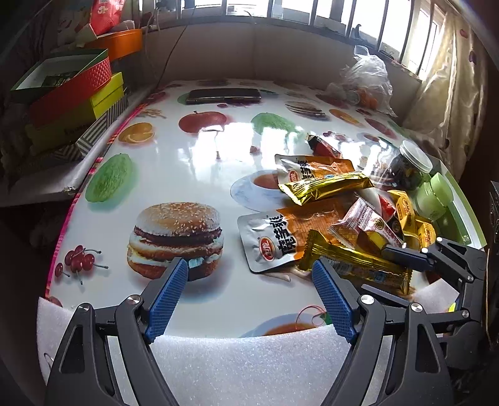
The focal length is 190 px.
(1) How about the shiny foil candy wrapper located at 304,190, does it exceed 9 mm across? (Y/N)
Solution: Y
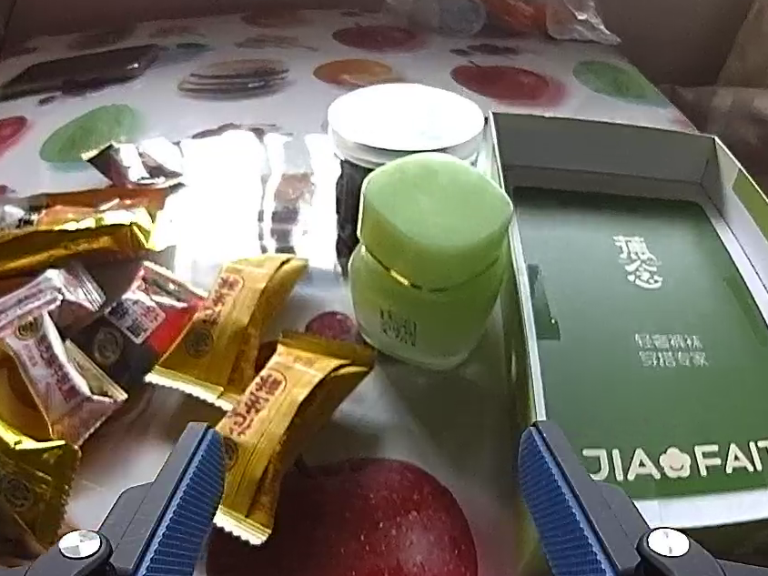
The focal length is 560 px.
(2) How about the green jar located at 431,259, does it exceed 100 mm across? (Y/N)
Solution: N
